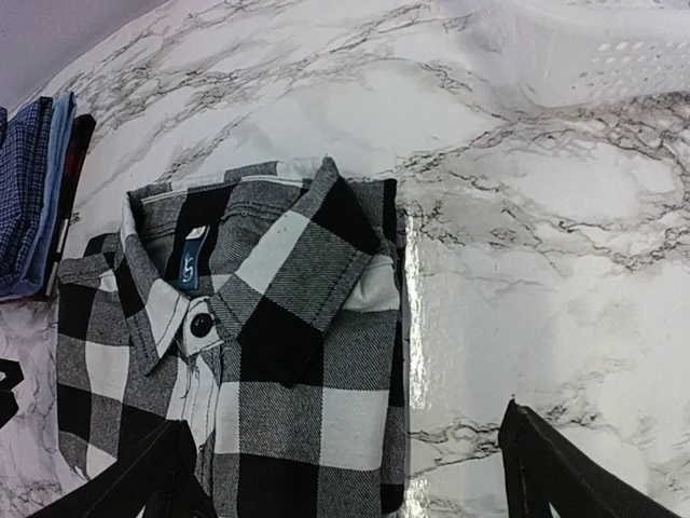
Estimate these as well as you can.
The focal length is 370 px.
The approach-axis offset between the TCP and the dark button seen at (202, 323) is 81 millimeters.
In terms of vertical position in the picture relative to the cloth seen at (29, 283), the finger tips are further down.
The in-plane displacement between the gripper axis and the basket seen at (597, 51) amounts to 167 millimeters right and 130 millimeters up.
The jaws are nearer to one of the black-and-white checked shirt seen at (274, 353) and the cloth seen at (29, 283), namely the black-and-white checked shirt.
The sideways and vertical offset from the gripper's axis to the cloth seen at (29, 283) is 284 millimeters left and 50 millimeters down.
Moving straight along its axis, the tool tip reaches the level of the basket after 148 millimeters.
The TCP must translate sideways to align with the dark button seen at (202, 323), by 67 millimeters left.
